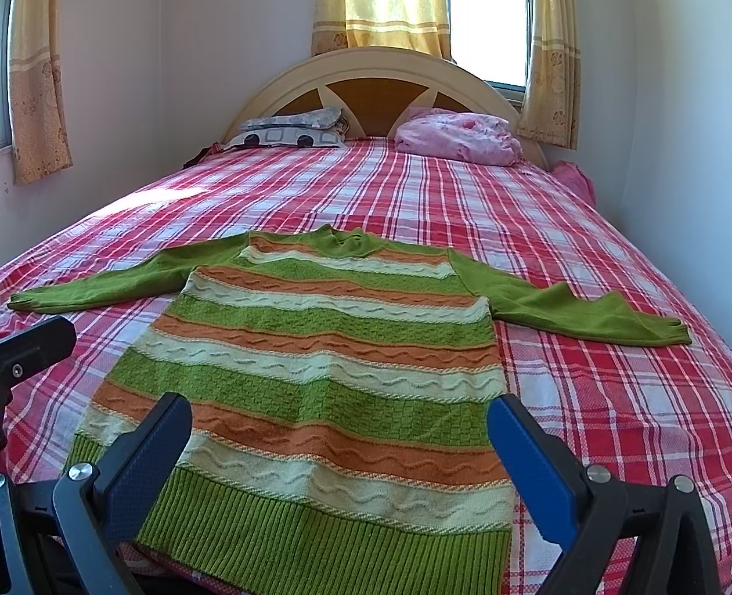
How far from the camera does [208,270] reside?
1.530ft

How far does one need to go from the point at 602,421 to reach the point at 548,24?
6.498 ft

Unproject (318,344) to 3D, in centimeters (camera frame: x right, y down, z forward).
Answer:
(-4.6, 4.7, 35.1)

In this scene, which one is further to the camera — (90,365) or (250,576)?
(90,365)

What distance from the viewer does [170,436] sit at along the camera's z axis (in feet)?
0.29

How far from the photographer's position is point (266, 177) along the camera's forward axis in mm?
1055

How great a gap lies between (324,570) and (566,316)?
16.34 inches

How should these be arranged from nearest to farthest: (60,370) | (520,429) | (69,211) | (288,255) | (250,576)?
(520,429), (250,576), (60,370), (288,255), (69,211)

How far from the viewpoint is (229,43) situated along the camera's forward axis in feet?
5.33

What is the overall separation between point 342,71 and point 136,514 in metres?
2.02

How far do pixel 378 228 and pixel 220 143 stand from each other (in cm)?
175.1

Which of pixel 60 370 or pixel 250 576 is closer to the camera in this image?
pixel 250 576

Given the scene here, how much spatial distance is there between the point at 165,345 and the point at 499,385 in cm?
34.9

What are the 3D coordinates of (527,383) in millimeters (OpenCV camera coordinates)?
(160, 85, 320)

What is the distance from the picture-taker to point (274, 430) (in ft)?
0.89

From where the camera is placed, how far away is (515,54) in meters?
1.55

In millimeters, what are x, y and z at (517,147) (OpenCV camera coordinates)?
(683, -654, 1383)

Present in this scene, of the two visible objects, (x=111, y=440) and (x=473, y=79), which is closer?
(x=111, y=440)

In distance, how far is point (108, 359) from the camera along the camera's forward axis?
0.33 m

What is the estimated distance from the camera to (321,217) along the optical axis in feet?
2.31

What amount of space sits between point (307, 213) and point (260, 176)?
1.536ft

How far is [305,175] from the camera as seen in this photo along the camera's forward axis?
1.05 metres

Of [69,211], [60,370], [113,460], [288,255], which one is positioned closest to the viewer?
[113,460]
